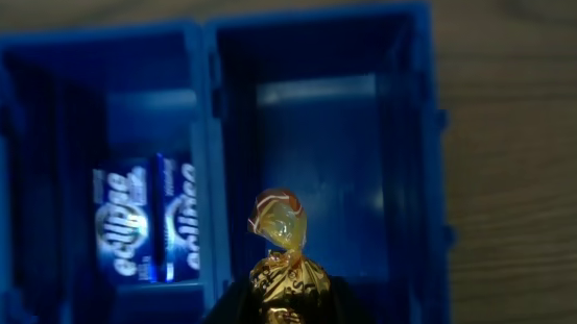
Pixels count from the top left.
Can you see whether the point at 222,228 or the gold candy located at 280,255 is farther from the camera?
The point at 222,228, I'd say.
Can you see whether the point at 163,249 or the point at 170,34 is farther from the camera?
The point at 163,249, I'd say.
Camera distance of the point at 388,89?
Maybe 19.5 cm.
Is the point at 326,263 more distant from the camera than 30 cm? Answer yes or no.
no
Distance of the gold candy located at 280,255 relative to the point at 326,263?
roughly 14.3 cm
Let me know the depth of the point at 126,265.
Its depth is about 20.5 cm.
